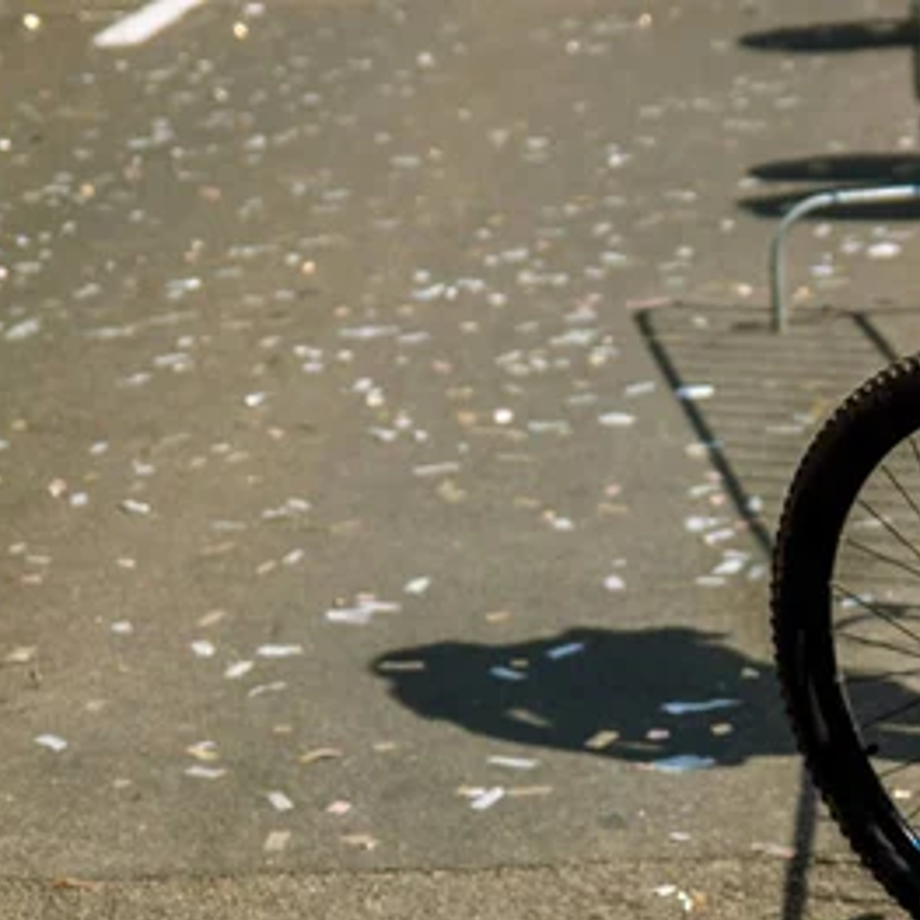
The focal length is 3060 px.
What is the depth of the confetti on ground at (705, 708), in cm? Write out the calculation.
Edges: (661, 709), (740, 704)
True size ≈ 16.4 cm
Size in the image = √((740 - 661)² + (709 - 704)²) = 79 px
Distance from the camera = focal length · true size / size in the image = 3060 · 16.4 / 79 = 635.2 cm
